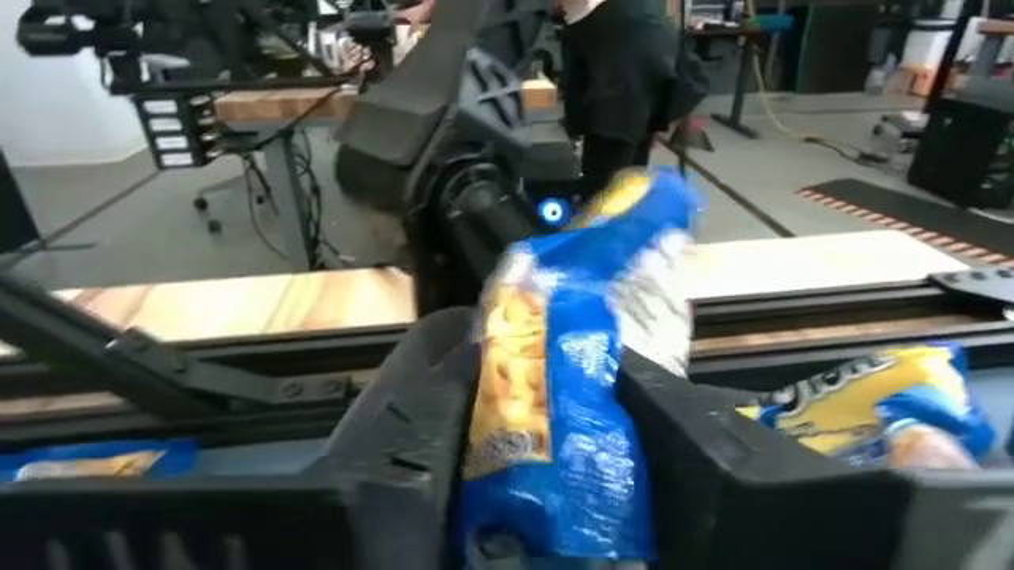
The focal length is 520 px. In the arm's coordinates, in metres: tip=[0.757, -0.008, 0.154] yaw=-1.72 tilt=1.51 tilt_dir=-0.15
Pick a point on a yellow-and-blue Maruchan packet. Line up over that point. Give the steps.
Yellow-and-blue Maruchan packet: at (579, 341)
Spot straight below the gripper: (552, 371)
Offset right in the image: about 0.003 m
Offset up in the image: about -0.015 m (measured parallel to the ground, though from here the point appears above the landing spot)
Image right, in the arm's axes = (cos(yaw), sin(yaw)) = (cos(-1.72), sin(-1.72)) = (-0.149, -0.989)
Image up, in the arm's axes = (-sin(yaw), cos(yaw)) = (0.989, -0.149)
Move = offset right * image right + offset up * image up = 0.003 * (-0.149, -0.989) + (-0.015) * (0.989, -0.149) = (-0.015, -0.001) m
Target = tip + move = (0.757, -0.008) + (-0.015, -0.001) = (0.742, -0.009) m
Distance to move = sqrt((-0.015)^2 + (-0.001)^2) = 0.015 m
Lined up before moving (within 0.02 m)? 0.015 < 0.02, so yes
